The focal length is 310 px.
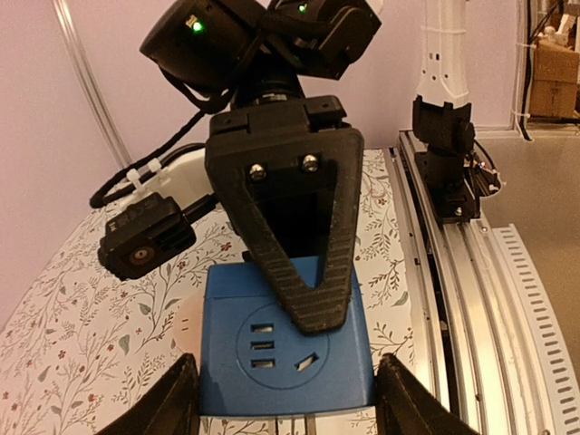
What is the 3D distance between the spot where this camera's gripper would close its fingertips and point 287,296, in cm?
2.6

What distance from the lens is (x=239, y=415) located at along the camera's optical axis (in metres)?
0.08

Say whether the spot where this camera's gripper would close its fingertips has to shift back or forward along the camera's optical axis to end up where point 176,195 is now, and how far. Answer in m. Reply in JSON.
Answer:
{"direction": "forward", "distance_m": 0.073}

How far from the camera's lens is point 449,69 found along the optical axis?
327mm

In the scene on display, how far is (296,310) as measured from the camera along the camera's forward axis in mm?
98

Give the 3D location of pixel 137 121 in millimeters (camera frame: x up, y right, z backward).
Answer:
(241, -396, -730)

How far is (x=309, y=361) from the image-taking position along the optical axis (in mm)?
92

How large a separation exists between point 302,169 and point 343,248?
0.119 ft

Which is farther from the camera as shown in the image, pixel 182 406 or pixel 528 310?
pixel 528 310

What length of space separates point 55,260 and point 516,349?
80.2 cm

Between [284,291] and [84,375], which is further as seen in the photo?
[84,375]

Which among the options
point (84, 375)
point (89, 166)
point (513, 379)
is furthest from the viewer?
point (89, 166)

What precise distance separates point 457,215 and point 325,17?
12.97 inches

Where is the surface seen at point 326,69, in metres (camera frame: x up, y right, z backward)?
(0.101, 0.028, -0.200)

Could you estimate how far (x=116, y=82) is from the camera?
0.67 m

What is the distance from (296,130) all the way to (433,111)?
0.33 m

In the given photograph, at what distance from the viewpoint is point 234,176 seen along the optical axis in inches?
4.68

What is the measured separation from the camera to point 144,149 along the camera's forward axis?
0.78m

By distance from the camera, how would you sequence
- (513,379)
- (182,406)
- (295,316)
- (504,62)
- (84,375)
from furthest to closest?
(504,62) → (84,375) → (513,379) → (295,316) → (182,406)

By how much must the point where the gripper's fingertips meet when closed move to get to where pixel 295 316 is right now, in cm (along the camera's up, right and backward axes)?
(1.9, 0.3, -0.5)

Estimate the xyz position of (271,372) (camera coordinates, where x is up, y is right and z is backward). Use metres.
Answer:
(-0.050, -0.005, -0.088)

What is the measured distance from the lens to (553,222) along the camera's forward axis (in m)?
0.34

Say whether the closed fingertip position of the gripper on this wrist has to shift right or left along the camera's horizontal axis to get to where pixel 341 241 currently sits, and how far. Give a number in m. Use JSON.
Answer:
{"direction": "right", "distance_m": 0.019}

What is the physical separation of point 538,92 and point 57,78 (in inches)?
45.03

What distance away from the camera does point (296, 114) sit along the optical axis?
13.5 centimetres

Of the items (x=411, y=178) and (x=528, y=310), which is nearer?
(x=528, y=310)

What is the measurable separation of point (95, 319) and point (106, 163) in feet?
1.66
